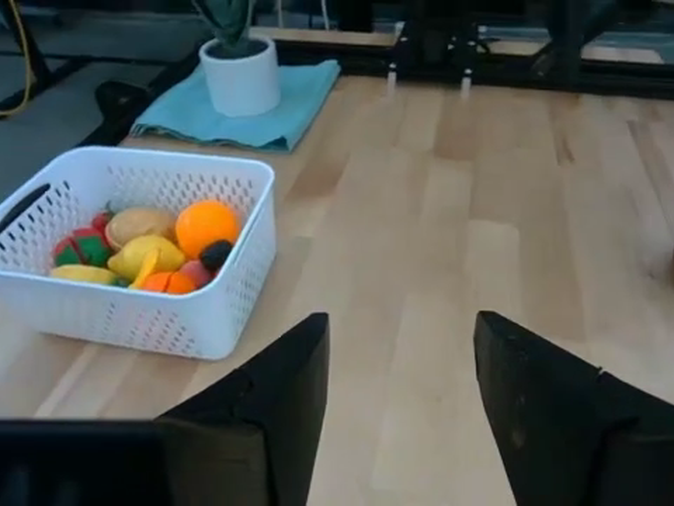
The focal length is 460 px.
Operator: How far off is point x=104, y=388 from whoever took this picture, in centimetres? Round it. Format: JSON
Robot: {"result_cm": 33}
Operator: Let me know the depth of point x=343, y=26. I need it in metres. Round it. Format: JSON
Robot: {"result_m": 0.95}
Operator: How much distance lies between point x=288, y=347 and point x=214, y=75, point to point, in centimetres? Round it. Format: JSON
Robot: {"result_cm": 55}
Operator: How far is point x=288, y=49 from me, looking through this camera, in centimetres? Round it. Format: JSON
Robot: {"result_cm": 73}
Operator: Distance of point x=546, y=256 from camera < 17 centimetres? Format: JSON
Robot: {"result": false}
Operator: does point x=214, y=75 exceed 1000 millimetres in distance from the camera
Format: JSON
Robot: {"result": false}
